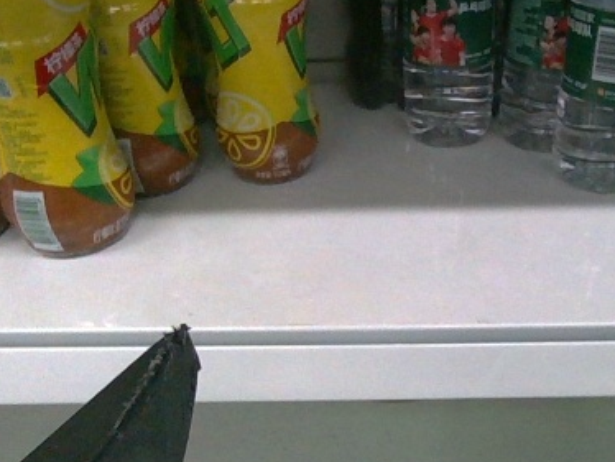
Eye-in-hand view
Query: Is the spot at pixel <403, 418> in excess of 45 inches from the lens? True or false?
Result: false
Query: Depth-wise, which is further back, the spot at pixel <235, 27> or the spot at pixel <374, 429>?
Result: the spot at pixel <374, 429>
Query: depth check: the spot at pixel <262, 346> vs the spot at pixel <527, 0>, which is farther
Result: the spot at pixel <527, 0>
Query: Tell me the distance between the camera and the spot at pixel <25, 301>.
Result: 14.0 inches
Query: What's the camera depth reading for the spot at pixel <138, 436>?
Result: 3.3 inches
